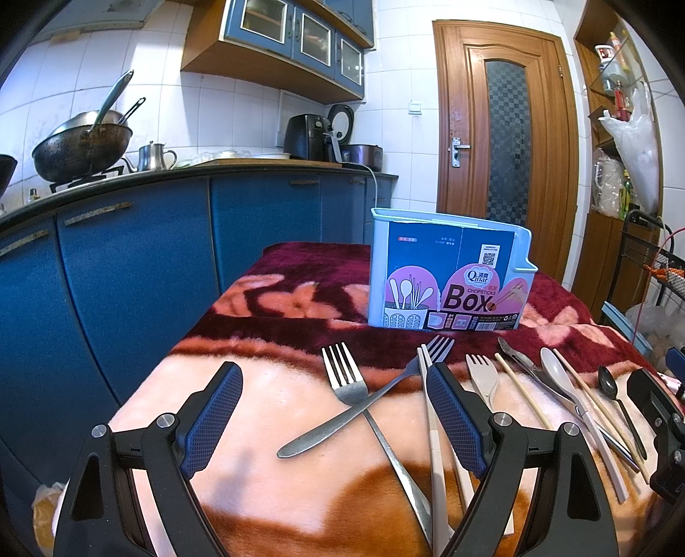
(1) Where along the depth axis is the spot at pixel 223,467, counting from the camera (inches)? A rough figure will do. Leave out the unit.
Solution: 5
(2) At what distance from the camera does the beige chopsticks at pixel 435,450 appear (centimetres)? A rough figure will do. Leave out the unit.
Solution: 13
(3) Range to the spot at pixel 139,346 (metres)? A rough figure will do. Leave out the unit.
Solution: 0.47
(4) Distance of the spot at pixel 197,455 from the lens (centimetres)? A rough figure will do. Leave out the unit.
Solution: 6
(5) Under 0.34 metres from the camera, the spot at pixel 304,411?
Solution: yes
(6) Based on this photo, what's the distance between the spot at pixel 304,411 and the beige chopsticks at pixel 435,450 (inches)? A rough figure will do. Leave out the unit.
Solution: 3
